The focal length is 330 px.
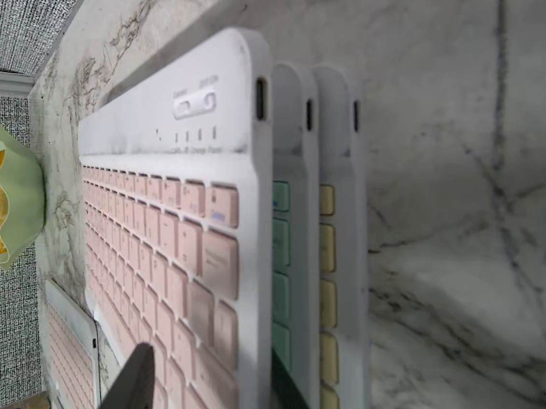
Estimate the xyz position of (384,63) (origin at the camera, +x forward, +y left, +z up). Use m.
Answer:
(0.100, -0.031, 0.038)

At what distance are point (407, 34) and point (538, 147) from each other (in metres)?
0.039

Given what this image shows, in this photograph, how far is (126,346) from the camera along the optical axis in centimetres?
16.5

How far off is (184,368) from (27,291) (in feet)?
2.511

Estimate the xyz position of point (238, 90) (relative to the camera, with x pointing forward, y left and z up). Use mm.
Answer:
(68, 8, 23)

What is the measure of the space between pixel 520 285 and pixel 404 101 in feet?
0.157

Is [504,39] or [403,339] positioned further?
[403,339]

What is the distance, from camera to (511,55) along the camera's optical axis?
0.269ft

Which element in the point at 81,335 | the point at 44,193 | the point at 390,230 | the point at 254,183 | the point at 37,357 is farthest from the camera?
the point at 37,357

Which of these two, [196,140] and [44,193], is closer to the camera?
[196,140]

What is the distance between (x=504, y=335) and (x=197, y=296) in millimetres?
72

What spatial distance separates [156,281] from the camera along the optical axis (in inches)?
4.69

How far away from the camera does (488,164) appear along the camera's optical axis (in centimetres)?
8.7

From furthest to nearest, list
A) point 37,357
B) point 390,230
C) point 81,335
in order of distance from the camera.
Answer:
point 37,357, point 81,335, point 390,230

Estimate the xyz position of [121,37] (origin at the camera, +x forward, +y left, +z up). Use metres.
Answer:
(0.226, 0.117, 0.121)

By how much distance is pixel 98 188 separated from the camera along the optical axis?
21.0 cm

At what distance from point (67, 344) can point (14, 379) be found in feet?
1.381

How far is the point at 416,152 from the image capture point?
9.7 centimetres

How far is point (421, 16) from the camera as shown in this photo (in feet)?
0.303

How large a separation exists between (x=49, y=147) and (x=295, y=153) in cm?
48.5

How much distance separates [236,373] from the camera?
0.251 feet

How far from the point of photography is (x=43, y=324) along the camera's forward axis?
557 mm
